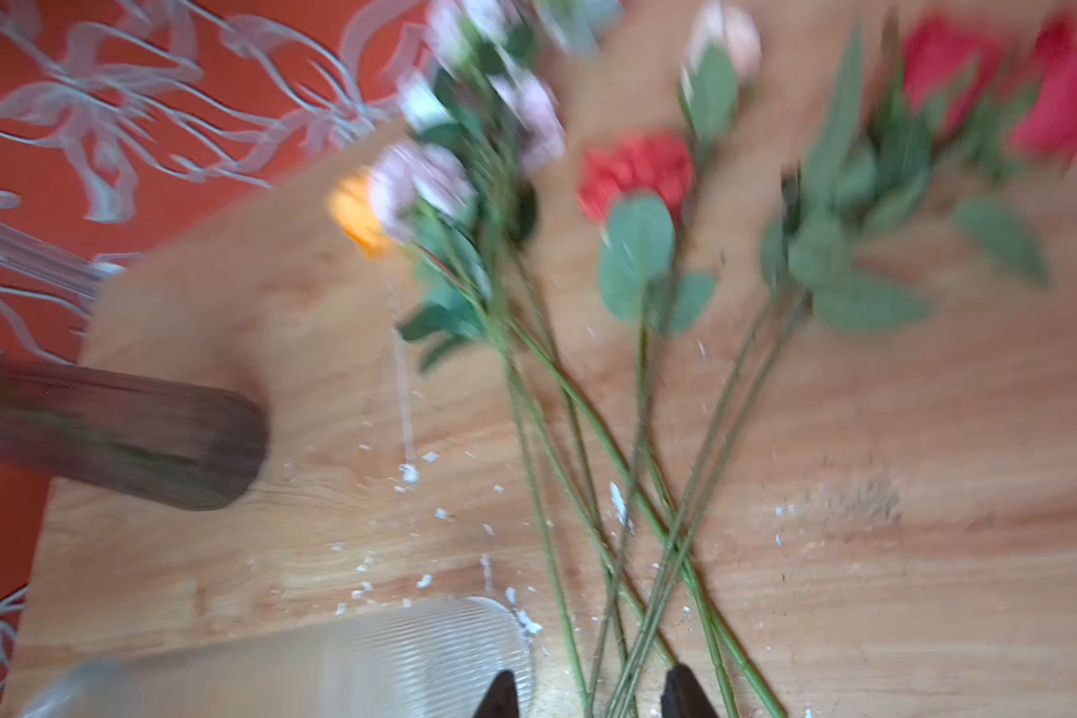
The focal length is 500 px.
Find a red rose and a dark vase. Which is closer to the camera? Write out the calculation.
Red rose: pixel (651, 161), depth ≈ 30.7 cm
Dark vase: pixel (161, 440), depth ≈ 38.5 cm
Comparison: 30.7 < 38.5
Closer to the camera: red rose
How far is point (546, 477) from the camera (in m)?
0.332
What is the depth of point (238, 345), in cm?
51.6
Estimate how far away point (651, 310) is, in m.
0.318
